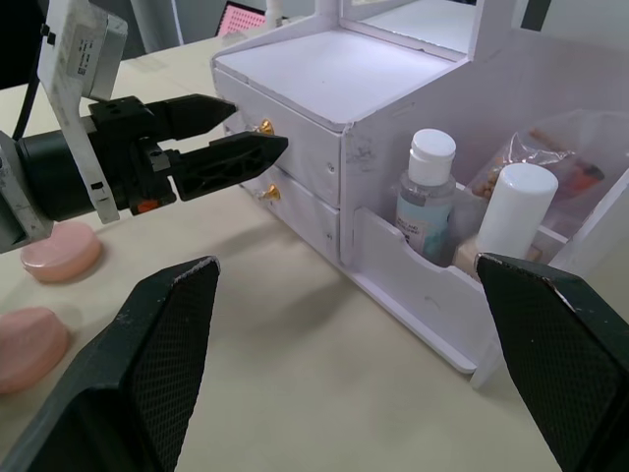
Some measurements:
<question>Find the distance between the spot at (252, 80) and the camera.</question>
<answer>26.5 cm.</answer>
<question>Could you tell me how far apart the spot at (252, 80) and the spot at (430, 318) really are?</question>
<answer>19.5 cm.</answer>
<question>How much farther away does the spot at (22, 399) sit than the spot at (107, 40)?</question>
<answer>4.0 cm.</answer>
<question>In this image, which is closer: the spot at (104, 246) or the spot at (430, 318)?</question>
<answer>The spot at (430, 318).</answer>
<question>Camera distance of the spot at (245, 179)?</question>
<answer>24.8 cm.</answer>
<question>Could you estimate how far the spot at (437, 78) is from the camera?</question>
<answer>23.9 cm.</answer>
